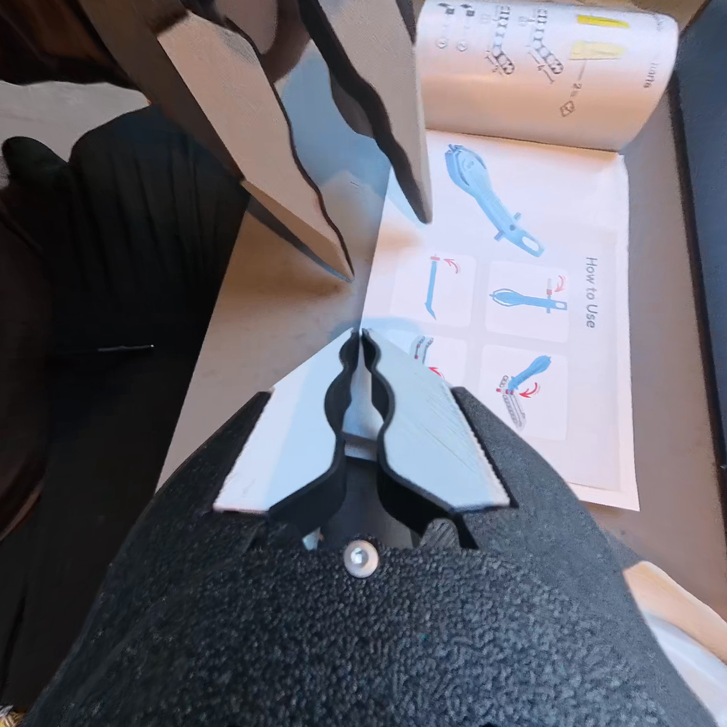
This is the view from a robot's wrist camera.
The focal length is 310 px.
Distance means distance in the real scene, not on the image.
> dist the spot at (361, 244) to the spot at (37, 323)?
~24.3cm
> how far is it the spot at (0, 163) to the spot at (563, 423)
~50.2cm
> Is the spot at (643, 436) at less than 9.8cm from the camera? True or false?
false
> Tell me which of the spot at (37, 323) and the spot at (563, 423) is more distant from the lens.
the spot at (37, 323)
